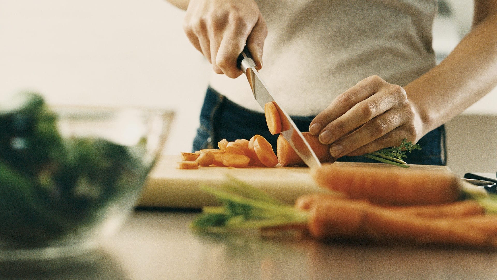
What is the longest dimension of the wooden cutting board? Answer in m. Format: JSON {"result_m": 0.332}
What depth does the camera see the kitchen knife at? Answer in m. Format: JSON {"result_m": 0.838}
How much length does the whole carrot located at column 408, row 210 have? Answer in m. Format: JSON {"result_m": 0.154}
